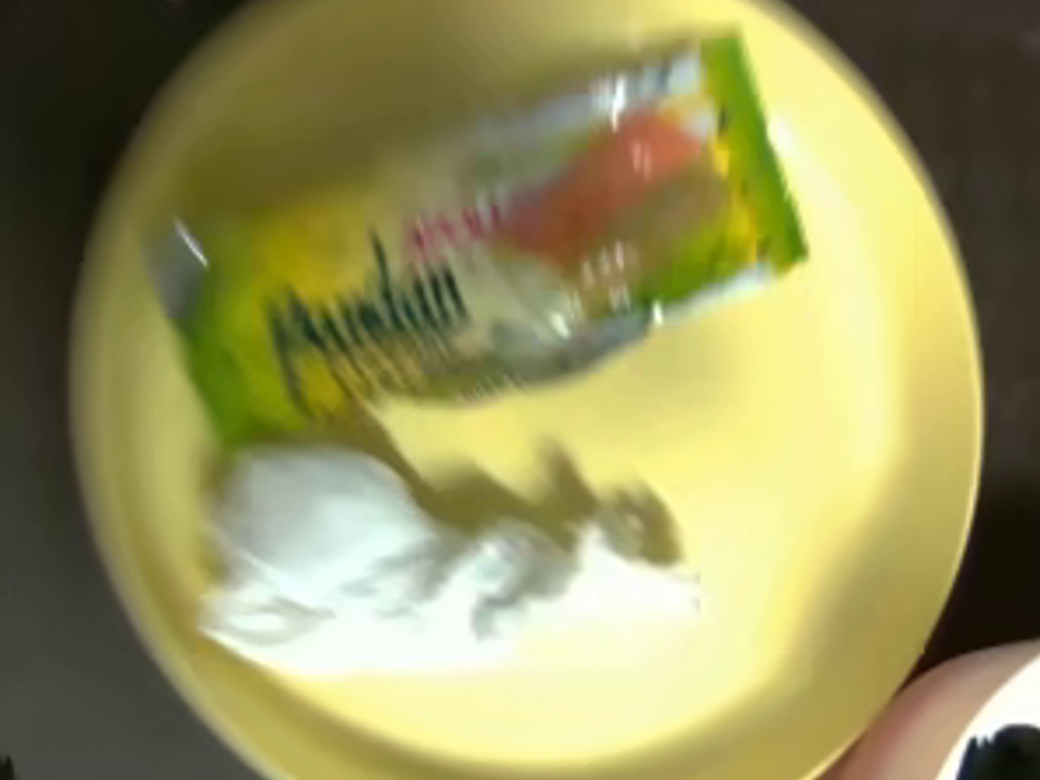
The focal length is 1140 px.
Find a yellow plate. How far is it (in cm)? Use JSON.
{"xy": [782, 410], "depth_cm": 25.3}
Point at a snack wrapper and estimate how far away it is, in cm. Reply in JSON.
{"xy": [463, 267], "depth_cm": 23.0}
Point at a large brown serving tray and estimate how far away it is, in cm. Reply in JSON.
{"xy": [1017, 68], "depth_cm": 28.6}
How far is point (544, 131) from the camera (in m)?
0.234
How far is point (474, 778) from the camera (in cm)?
22.7
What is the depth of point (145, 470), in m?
0.213
